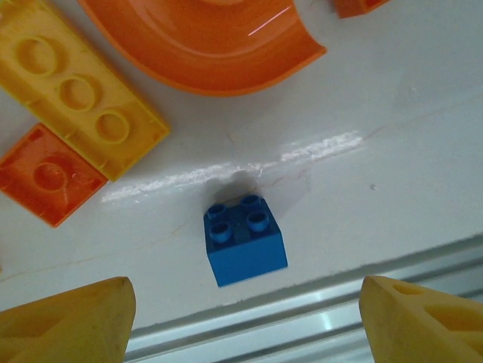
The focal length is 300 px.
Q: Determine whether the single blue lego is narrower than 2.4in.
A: Yes.
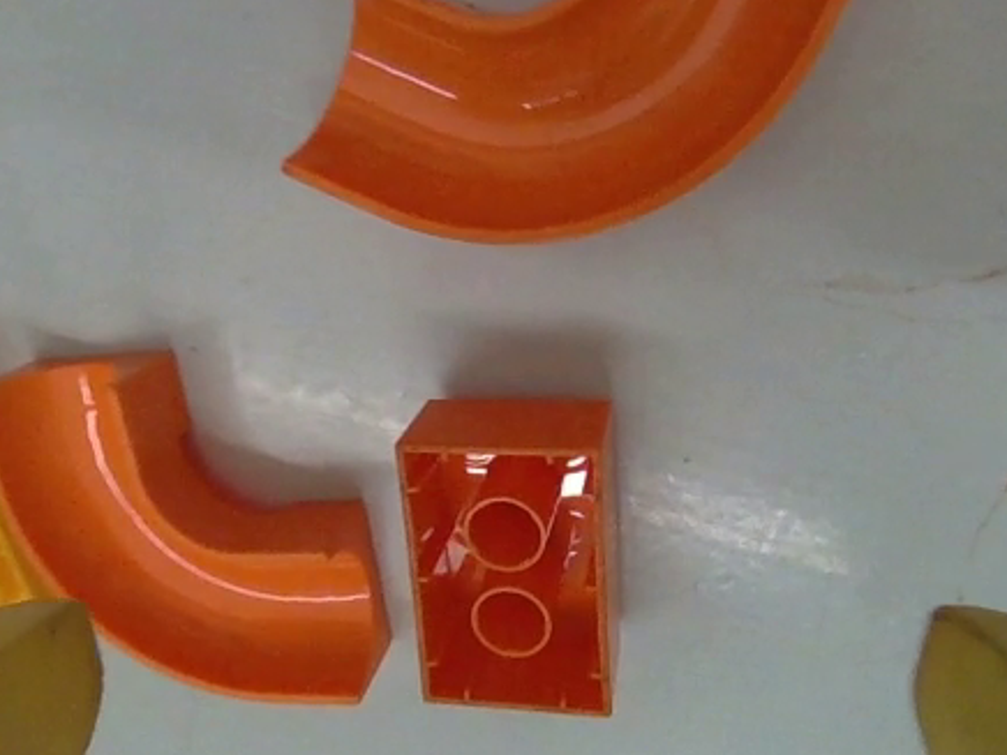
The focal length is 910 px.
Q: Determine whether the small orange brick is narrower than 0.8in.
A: No.
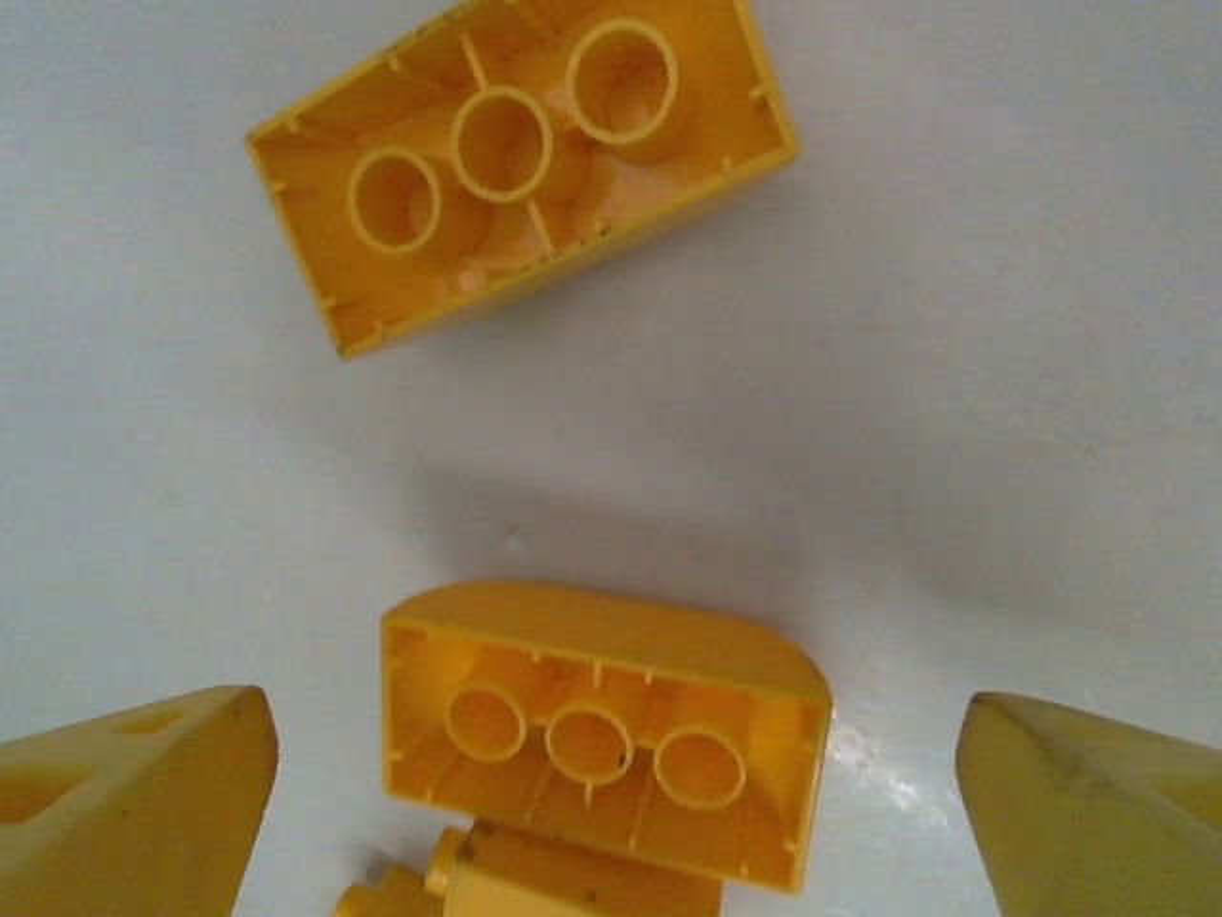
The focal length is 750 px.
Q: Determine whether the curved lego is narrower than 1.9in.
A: Yes.
